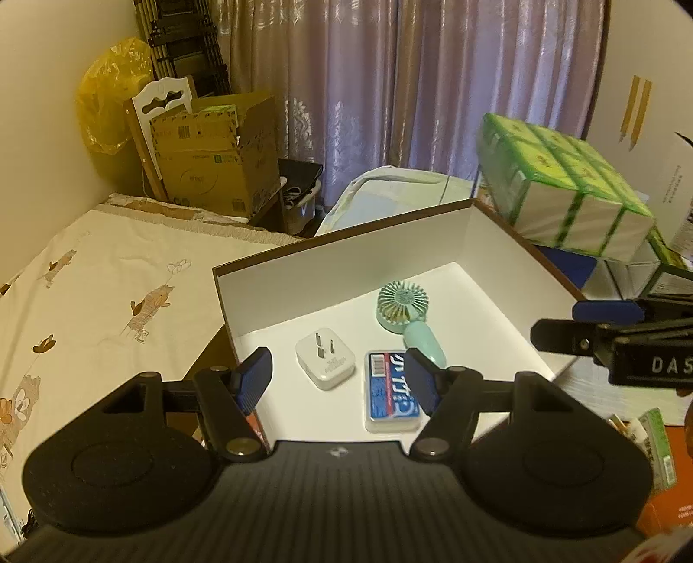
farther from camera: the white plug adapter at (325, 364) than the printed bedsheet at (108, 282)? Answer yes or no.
no
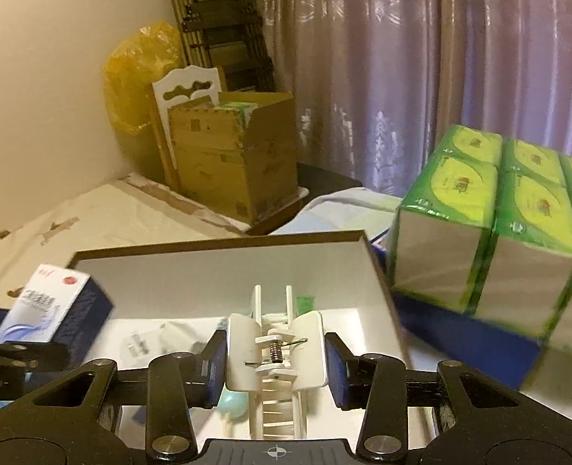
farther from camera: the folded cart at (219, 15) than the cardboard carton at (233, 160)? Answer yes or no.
yes
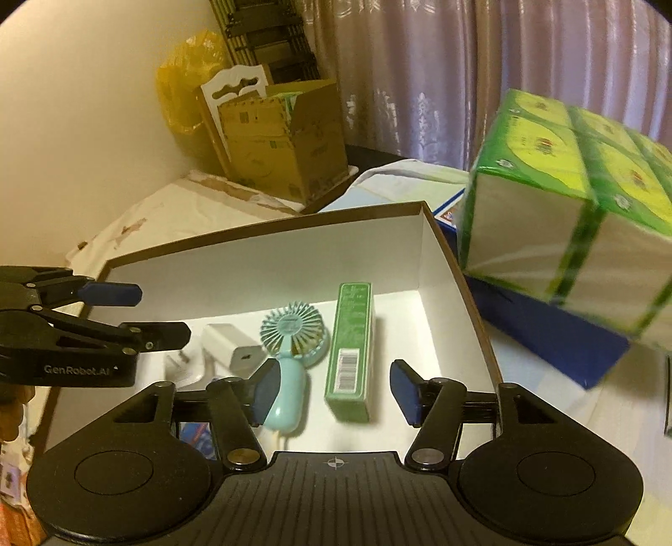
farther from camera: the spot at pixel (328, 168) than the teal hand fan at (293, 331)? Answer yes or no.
yes
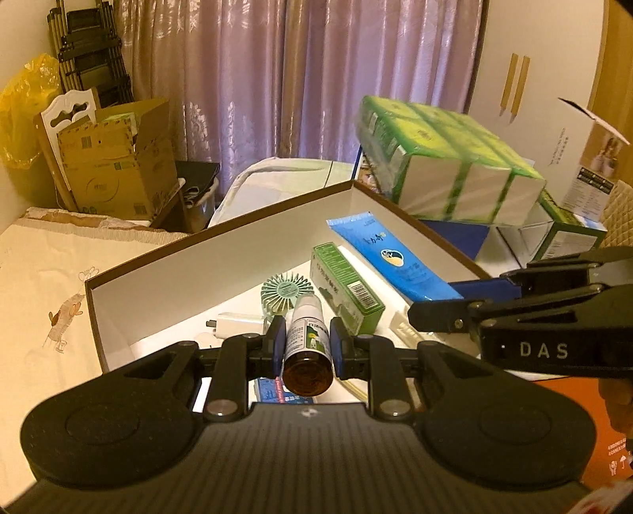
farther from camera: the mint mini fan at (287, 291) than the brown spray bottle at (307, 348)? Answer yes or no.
yes
